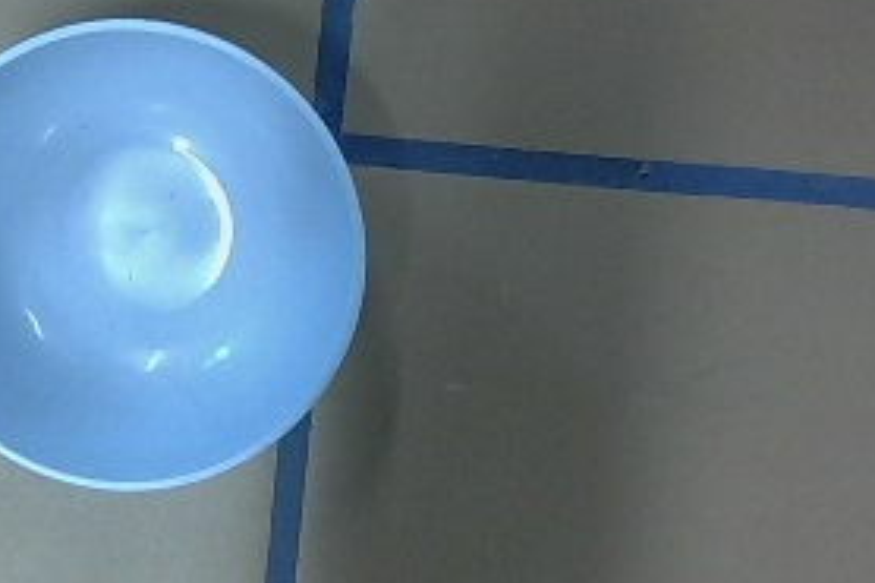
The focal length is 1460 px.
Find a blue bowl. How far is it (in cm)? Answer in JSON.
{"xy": [127, 212], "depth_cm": 46.4}
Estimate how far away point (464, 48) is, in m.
0.46
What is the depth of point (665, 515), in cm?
48.0
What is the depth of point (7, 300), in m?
0.46
